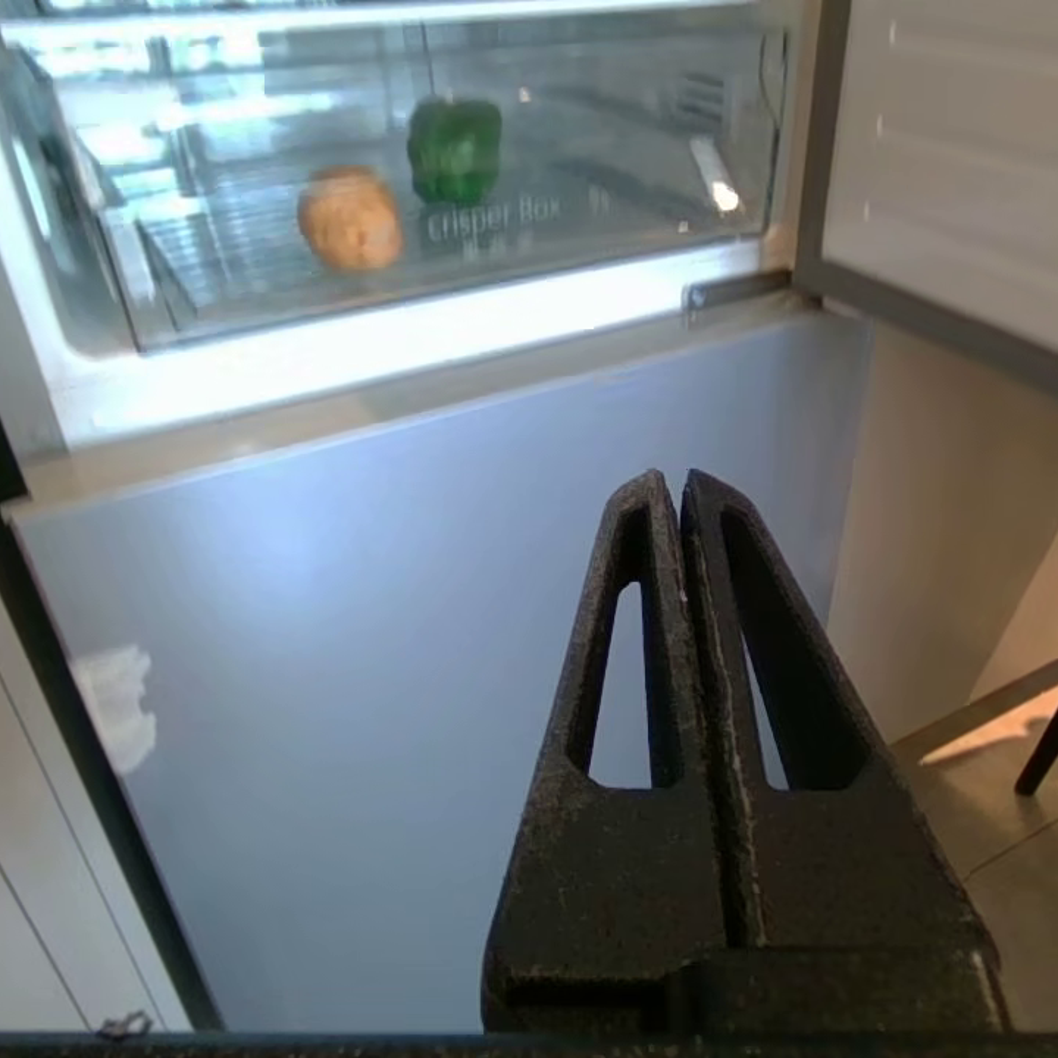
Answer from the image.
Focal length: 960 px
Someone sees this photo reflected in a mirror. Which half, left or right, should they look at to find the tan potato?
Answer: right
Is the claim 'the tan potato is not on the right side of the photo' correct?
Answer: yes
